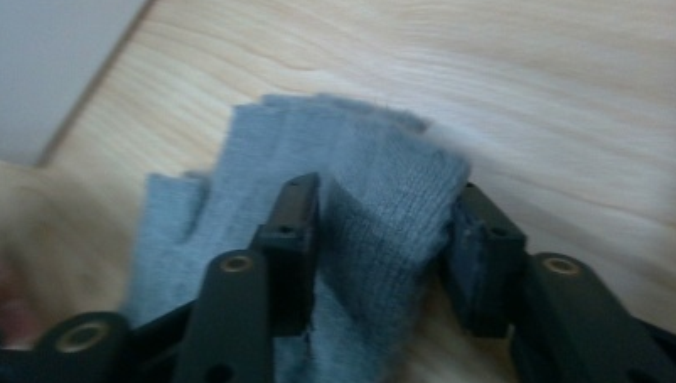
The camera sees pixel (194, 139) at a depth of 164 millimetres.
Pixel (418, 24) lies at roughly 136 millimetres from the camera.
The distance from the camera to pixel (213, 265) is 68 millimetres.
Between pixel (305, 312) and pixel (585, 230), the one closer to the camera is pixel (305, 312).
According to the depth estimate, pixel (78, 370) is 49 millimetres from the camera.
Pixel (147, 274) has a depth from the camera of 127 millimetres.
